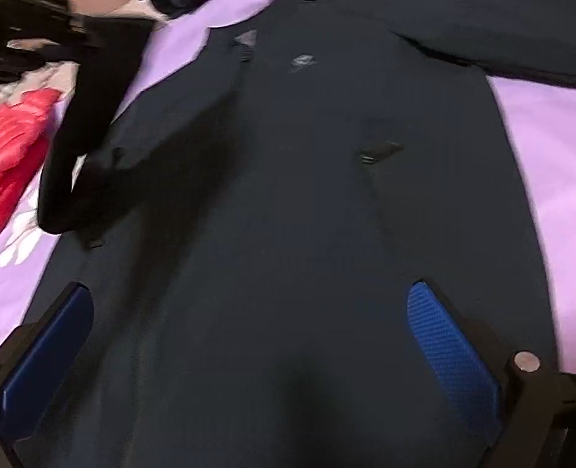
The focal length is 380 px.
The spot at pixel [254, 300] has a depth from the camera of 23.4 centimetres.
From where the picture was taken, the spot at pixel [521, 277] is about 15.9 centimetres away.
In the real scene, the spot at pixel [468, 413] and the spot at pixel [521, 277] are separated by 10.9 centimetres, point to point.
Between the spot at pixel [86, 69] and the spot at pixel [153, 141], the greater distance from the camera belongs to the spot at pixel [153, 141].
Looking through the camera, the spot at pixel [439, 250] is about 19.6 centimetres away.
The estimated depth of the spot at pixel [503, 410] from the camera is 6.6 centimetres.
